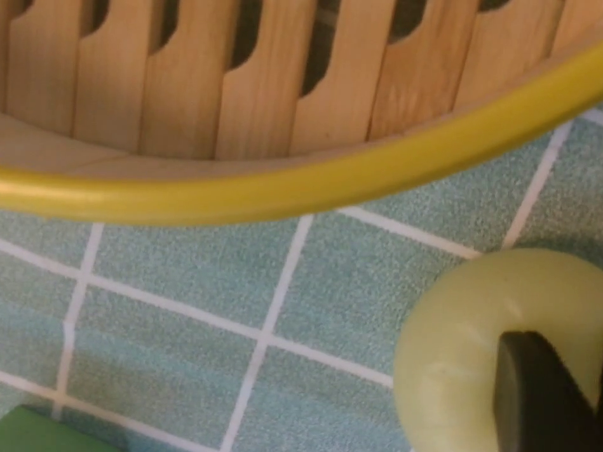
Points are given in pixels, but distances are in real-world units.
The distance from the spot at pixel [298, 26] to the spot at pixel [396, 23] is 0.8 inches.
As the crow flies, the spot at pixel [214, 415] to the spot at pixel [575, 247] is 4.2 inches.
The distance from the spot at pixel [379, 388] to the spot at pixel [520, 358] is 2.6 inches.
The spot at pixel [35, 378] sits 6.8 inches from the camera.
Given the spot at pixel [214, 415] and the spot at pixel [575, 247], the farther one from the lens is the spot at pixel [214, 415].
